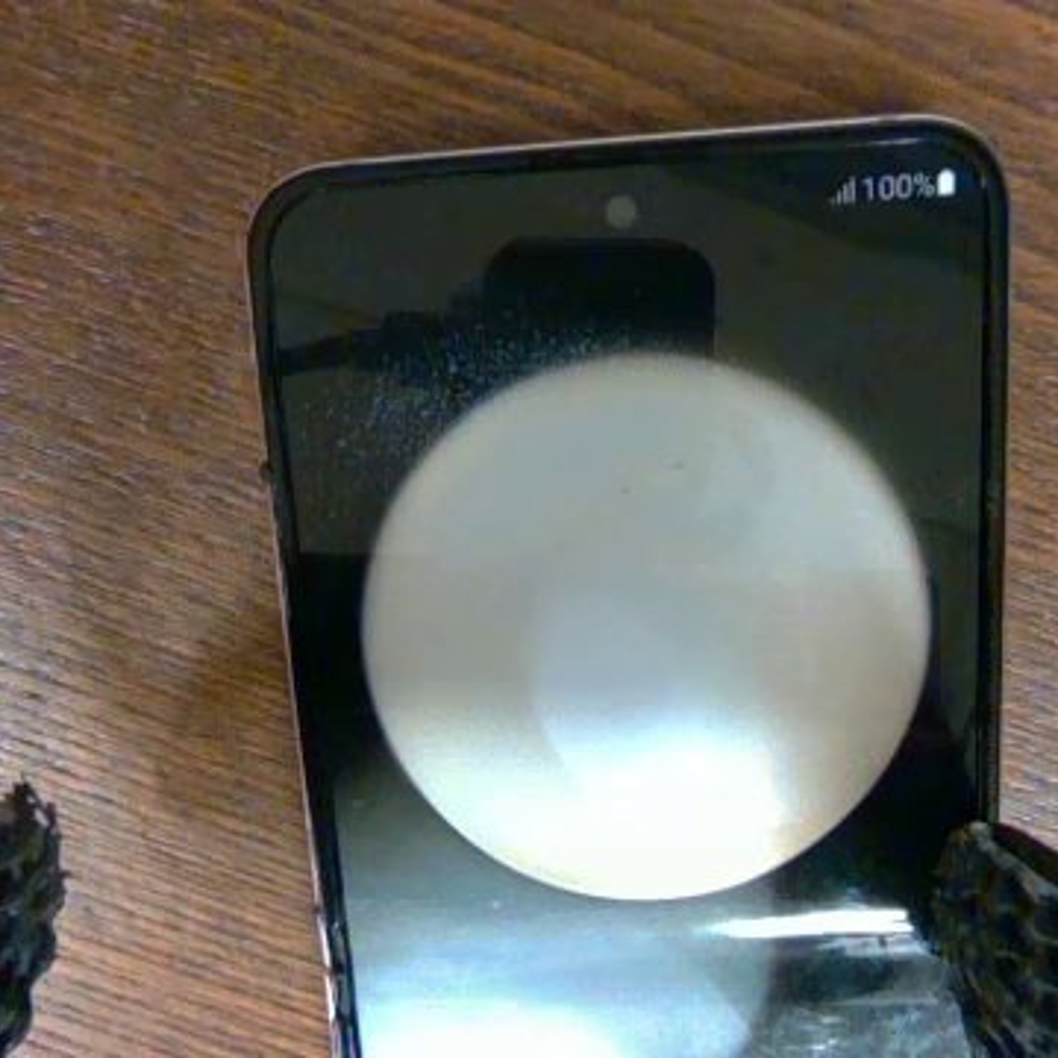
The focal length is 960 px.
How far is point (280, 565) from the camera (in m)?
0.104
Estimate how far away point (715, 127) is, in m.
0.092
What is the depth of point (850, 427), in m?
0.094
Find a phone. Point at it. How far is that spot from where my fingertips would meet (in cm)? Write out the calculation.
Where the fingertips would meet: pixel (509, 869), depth ~ 9.5 cm
Phone: pixel (630, 351), depth ~ 9.4 cm
Forward = object depth - fingertip depth = 9.4 - 9.5 = -0.1 cm
Right of the fingertips ~ 1.2 cm
Down from the fingertips ~ -5.1 cm
Distance = sqrt(forward**2 + right**2 + down**2) = sqrt((-0.1)**2 + 1.2**2 + (-5.1)**2) = 5.2 cm
